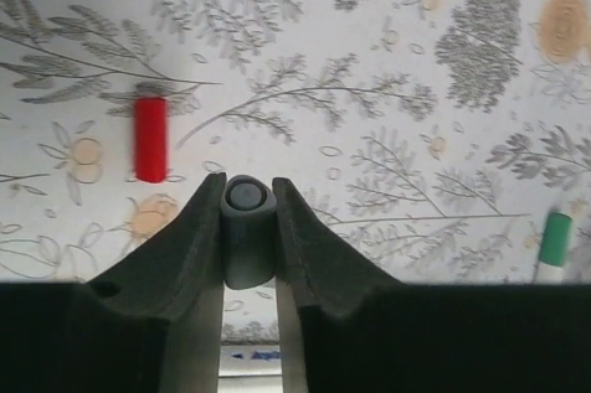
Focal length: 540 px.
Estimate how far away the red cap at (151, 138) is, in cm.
20.8
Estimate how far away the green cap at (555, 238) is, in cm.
32.8
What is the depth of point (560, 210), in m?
0.326
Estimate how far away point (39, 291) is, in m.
0.034
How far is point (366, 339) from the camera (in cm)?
4.1
